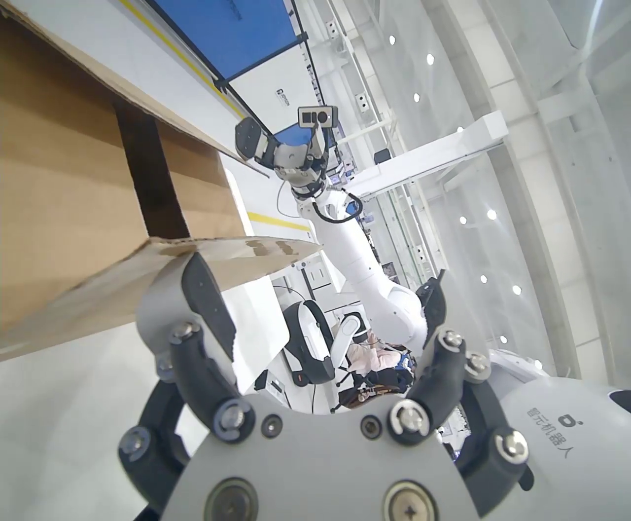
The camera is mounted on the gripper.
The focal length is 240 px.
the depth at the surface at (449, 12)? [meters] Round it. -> Approximately 6.3 m
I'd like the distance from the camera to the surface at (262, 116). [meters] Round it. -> Approximately 3.5 m
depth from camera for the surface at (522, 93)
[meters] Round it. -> Approximately 6.5 m
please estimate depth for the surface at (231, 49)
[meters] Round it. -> Approximately 2.3 m
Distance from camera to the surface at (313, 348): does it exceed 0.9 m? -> Yes
